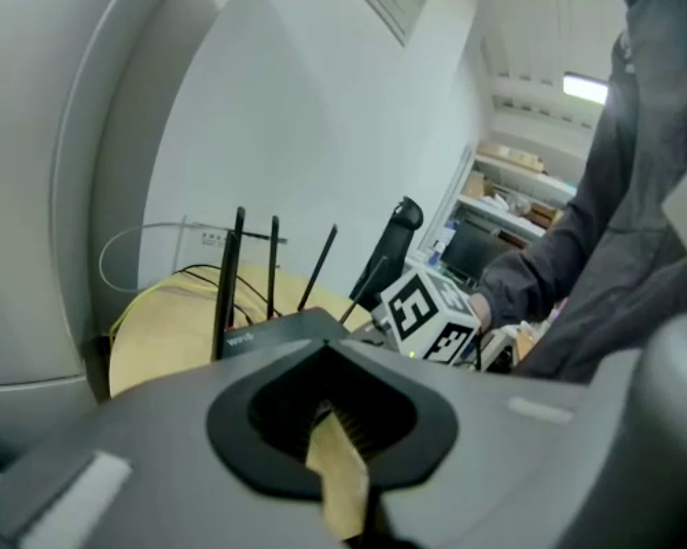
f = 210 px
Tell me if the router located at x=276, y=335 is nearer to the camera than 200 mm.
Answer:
No.
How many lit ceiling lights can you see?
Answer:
You can see one lit ceiling light.
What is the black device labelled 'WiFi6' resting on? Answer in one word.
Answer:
Table
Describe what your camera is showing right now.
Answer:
A black Wi-Fi router with upright antennas sits on a light wooden table against a white wall, while a person in dark clothing on the right is near a white cube with black square markers, and shelves stand in the background.
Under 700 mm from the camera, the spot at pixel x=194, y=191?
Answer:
Yes.
